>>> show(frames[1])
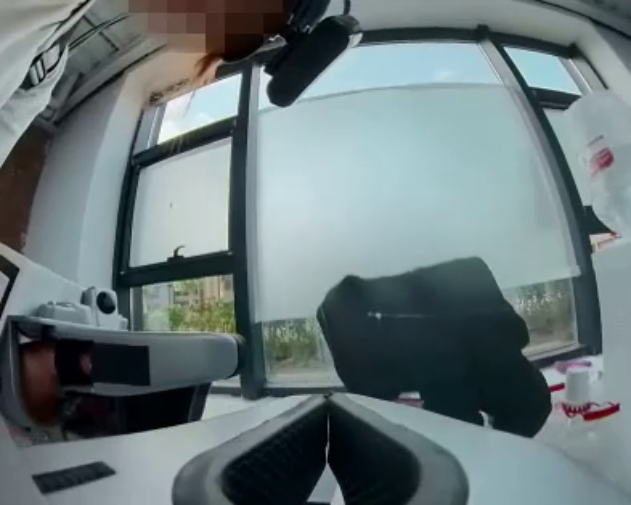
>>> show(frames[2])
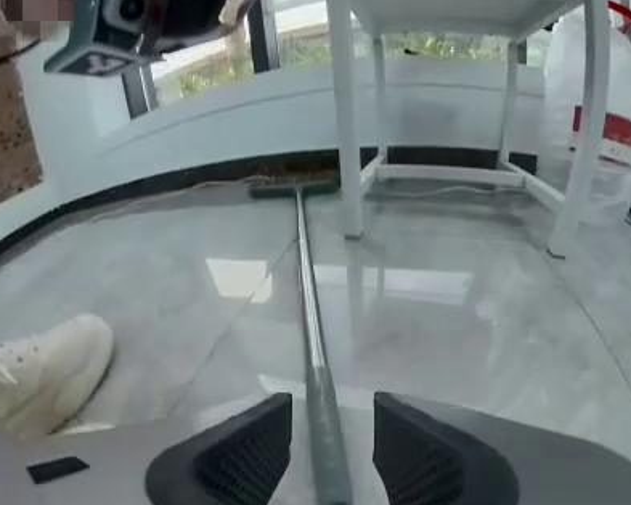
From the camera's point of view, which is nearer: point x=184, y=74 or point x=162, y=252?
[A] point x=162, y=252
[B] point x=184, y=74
A
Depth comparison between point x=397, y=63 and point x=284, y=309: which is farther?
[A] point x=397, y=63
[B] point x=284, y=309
A
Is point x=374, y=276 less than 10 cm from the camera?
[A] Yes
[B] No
B
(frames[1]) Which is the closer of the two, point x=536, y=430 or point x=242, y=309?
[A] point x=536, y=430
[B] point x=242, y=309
A
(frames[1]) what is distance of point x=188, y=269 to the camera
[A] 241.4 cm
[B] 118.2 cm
B
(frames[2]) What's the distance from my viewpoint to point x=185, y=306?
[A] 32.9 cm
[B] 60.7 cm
A
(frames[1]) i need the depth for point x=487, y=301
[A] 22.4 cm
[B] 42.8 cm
B
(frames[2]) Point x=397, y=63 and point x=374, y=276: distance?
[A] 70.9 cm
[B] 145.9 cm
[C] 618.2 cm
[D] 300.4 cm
A
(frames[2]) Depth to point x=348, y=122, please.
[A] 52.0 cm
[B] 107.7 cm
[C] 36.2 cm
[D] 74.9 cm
C
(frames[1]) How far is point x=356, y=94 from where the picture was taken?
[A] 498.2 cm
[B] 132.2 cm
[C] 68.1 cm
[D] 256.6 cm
B
